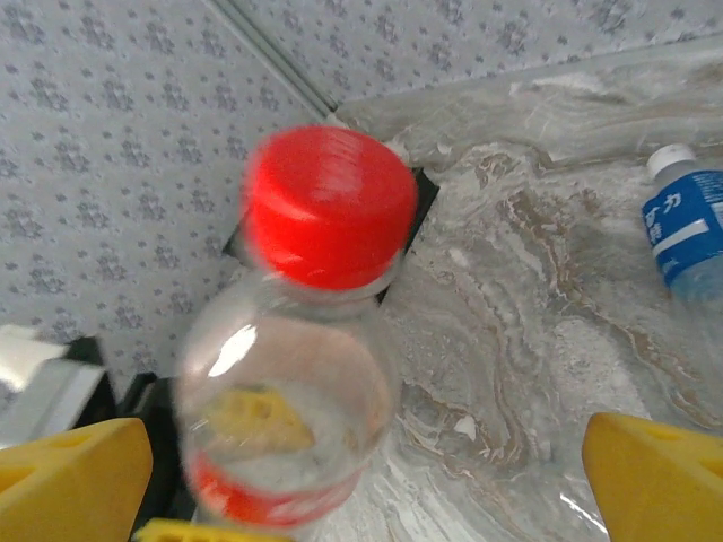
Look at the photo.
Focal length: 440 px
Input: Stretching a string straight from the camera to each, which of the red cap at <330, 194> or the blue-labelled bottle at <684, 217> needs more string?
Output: the blue-labelled bottle
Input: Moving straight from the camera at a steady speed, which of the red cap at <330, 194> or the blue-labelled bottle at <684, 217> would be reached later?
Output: the blue-labelled bottle
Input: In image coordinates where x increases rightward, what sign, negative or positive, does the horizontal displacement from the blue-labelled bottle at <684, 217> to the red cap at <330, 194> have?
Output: negative
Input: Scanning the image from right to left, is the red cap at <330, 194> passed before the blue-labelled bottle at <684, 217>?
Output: no
